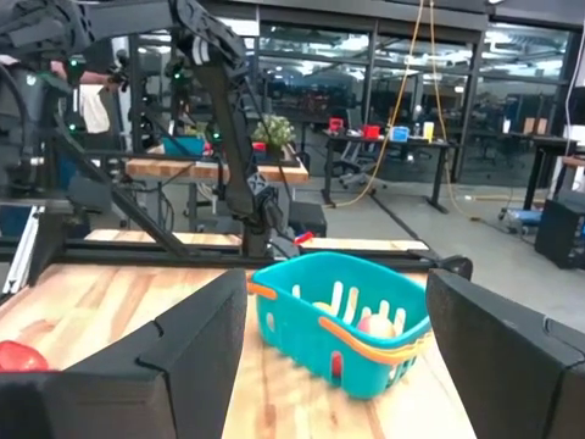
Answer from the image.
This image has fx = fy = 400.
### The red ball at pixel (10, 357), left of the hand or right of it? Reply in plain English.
To line up with the red ball at pixel (10, 357), the gripper must shift left.

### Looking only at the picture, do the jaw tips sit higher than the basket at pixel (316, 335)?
Yes.

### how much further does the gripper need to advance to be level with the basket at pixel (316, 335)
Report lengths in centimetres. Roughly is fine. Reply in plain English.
The along-axis distance from the fingertips to the basket at pixel (316, 335) works out to 27 cm.

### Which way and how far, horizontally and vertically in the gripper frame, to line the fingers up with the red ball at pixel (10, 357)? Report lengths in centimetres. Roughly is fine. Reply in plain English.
Aligning the claw with the red ball at pixel (10, 357) in the gripper frame takes 31 cm to the left and 21 cm down.

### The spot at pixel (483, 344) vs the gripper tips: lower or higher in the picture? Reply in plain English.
In the picture, the spot at pixel (483, 344) appears lower than the gripper tips.

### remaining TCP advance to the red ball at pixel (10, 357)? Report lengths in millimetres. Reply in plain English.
The fingertips would draw level with the red ball at pixel (10, 357) after a forward move of 215 mm.

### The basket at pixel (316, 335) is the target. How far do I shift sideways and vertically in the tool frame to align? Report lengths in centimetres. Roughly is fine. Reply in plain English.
The alignment correction needed for the basket at pixel (316, 335) in the tool frame is 1 cm to the left and 23 cm down.

